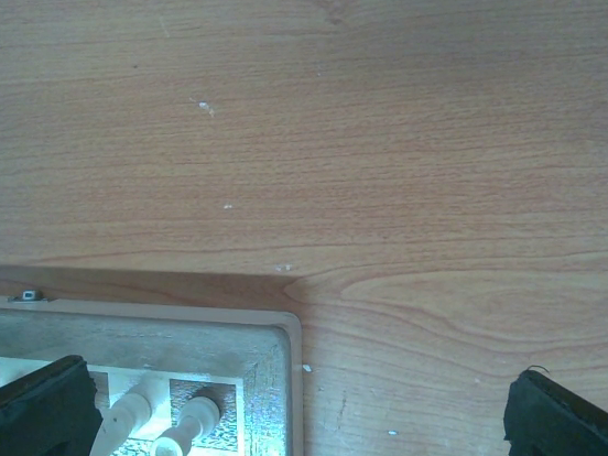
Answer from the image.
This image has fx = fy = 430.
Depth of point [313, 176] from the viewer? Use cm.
It's 19 cm away.
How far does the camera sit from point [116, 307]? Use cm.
Point [116, 307] sits about 20 cm away.
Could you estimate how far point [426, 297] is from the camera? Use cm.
Approximately 19 cm.
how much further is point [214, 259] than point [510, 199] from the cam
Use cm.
Point [214, 259] sits 3 cm further back.
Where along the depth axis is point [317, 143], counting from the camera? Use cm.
19 cm from the camera.
